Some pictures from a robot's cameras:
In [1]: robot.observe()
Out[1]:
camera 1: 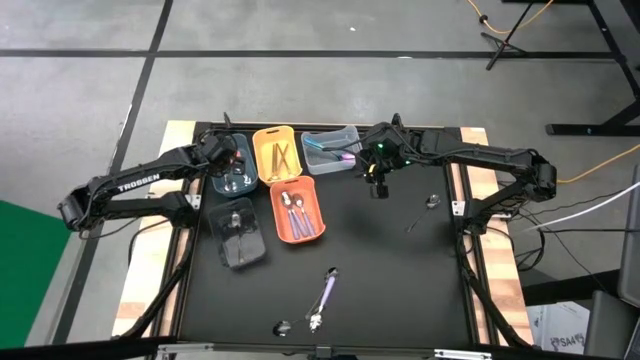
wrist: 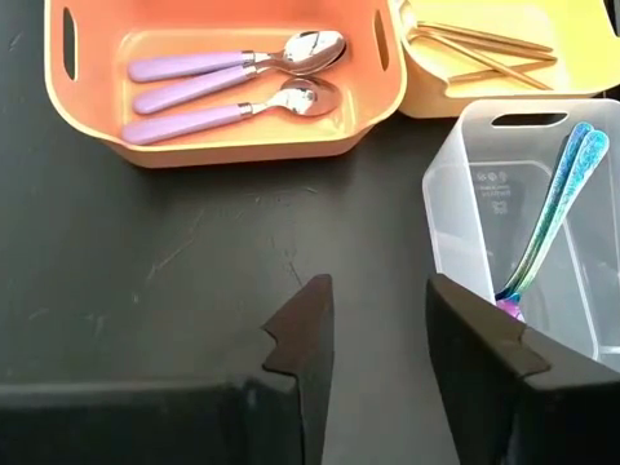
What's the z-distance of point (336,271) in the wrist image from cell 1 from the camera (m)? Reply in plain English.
Point (336,271) in the wrist image from cell 1 is at a depth of 0.304 m.
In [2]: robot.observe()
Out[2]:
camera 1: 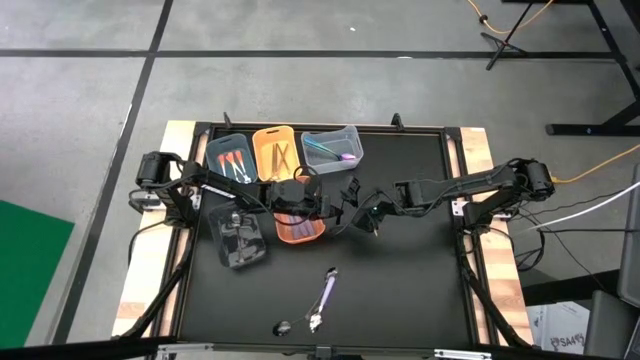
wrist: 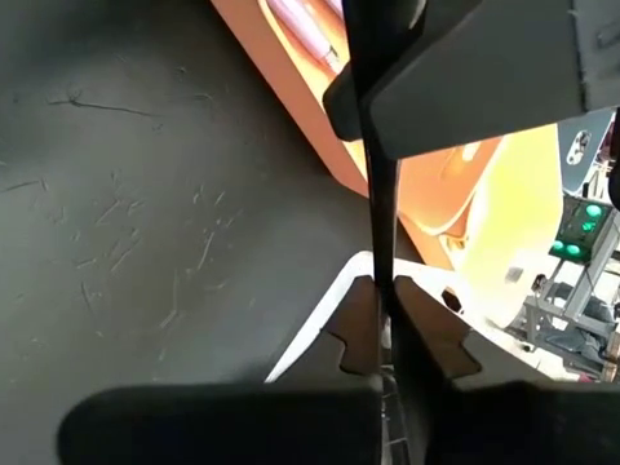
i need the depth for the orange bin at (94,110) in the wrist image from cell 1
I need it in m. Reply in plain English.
The orange bin at (94,110) in the wrist image from cell 1 sits 0.276 m from the camera.
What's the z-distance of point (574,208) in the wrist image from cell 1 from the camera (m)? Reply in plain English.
Along the camera's viewing axis, point (574,208) in the wrist image from cell 1 is 0.325 m out.
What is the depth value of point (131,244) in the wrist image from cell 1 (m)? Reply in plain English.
Relative to the camera, point (131,244) in the wrist image from cell 1 sits at a depth of 0.294 m.
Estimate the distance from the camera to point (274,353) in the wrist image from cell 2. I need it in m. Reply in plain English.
The camera is separated from point (274,353) in the wrist image from cell 2 by 0.295 m.
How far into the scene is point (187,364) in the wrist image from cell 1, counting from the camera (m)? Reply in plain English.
The distance from the camera to point (187,364) in the wrist image from cell 1 comes out to 0.277 m.
